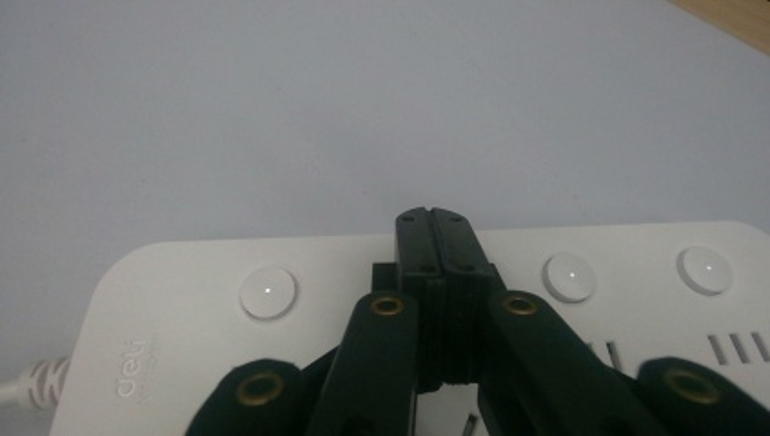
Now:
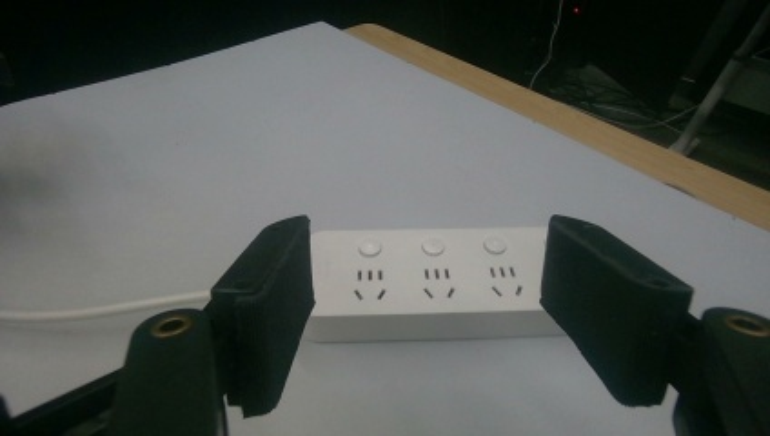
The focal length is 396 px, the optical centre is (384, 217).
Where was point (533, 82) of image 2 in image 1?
out of view
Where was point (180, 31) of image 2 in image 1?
out of view
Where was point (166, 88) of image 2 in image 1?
out of view
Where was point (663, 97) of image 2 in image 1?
out of view
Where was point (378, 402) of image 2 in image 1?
out of view
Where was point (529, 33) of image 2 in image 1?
out of view
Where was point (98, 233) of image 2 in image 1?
out of view
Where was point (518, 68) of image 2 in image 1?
out of view
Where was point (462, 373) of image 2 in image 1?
out of view
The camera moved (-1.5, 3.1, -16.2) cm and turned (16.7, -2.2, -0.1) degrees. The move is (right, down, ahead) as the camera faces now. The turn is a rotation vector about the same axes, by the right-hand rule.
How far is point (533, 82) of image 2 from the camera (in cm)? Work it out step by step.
In image 1: out of view, so can't triangulate
Depth ≈ 193.5 cm
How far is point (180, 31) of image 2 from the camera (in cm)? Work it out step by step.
In image 1: out of view, so can't triangulate
Depth ≈ 62.2 cm
